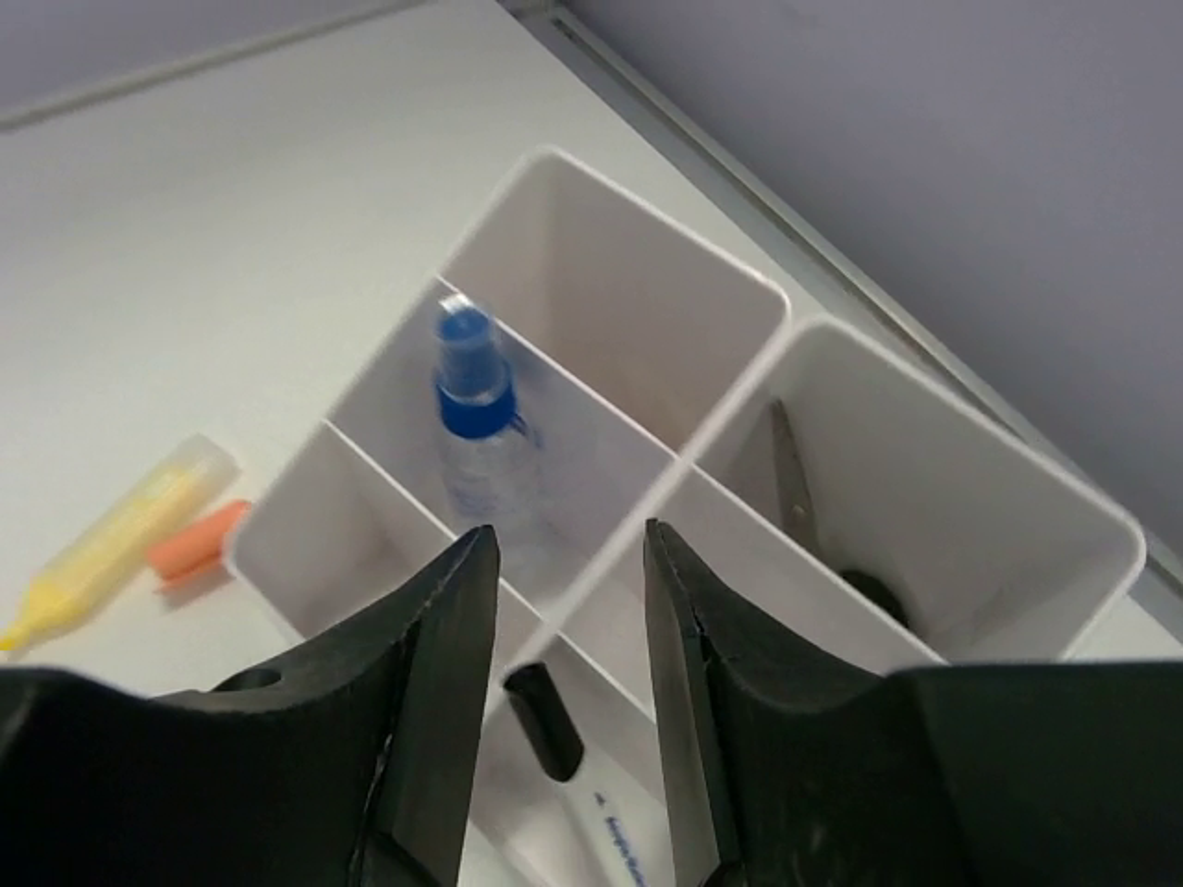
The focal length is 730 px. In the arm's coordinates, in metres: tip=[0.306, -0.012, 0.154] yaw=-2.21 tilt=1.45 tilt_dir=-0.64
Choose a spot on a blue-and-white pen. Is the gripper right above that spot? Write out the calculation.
Blue-and-white pen: pixel (536, 701)
Where the gripper would land: (571, 616)
Offset right in the picture ≈ -0.009 m
Offset up in the picture ≈ -0.020 m
Picture right, in the arm's axes = (cos(yaw), sin(yaw)) = (cos(-2.21), sin(-2.21)) = (-0.597, -0.803)
Picture up, in the arm's axes = (-sin(yaw), cos(yaw)) = (0.803, -0.597)
Move = offset right * picture right + offset up * picture up = -0.009 * (-0.597, -0.803) + (-0.020) * (0.803, -0.597) = (-0.011, 0.019) m
Target = tip + move = (0.306, -0.012) + (-0.011, 0.019) = (0.295, 0.007) m
Length of the move = sqrt((-0.011)^2 + 0.019^2) = 0.022 m
Lined up (within 0.02 m)? 0.022 >= 0.02, so no
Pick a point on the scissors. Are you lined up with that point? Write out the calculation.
Scissors: pixel (799, 518)
Where the gripper would land: (571, 616)
Offset right in the picture ≈ 0.071 m
Offset up in the picture ≈ 0.043 m
Picture right, in the arm's axes = (cos(yaw), sin(yaw)) = (cos(-2.21), sin(-2.21)) = (-0.597, -0.803)
Picture up, in the arm's axes = (-sin(yaw), cos(yaw)) = (0.803, -0.597)
Move = offset right * picture right + offset up * picture up = 0.071 * (-0.597, -0.803) + 0.043 * (0.803, -0.597) = (-0.008, -0.083) m
Target = tip + move = (0.306, -0.012) + (-0.008, -0.083) = (0.298, -0.095) m
Length of the move = sqrt((-0.008)^2 + (-0.083)^2) = 0.083 m
Lined up (within 0.02 m)? 0.083 >= 0.02, so no
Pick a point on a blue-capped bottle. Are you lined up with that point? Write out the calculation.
Blue-capped bottle: pixel (487, 442)
Where the gripper would land: (571, 616)
Offset right in the picture ≈ -0.026 m
Offset up in the picture ≈ 0.053 m
Picture right, in the arm's axes = (cos(yaw), sin(yaw)) = (cos(-2.21), sin(-2.21)) = (-0.597, -0.803)
Picture up, in the arm's axes = (-sin(yaw), cos(yaw)) = (0.803, -0.597)
Move = offset right * picture right + offset up * picture up = -0.026 * (-0.597, -0.803) + 0.053 * (0.803, -0.597) = (0.058, -0.011) m
Target = tip + move = (0.306, -0.012) + (0.058, -0.011) = (0.364, -0.023) m
Length of the move = sqrt(0.058^2 + (-0.011)^2) = 0.059 m
Lined up (within 0.02 m)? 0.059 >= 0.02, so no
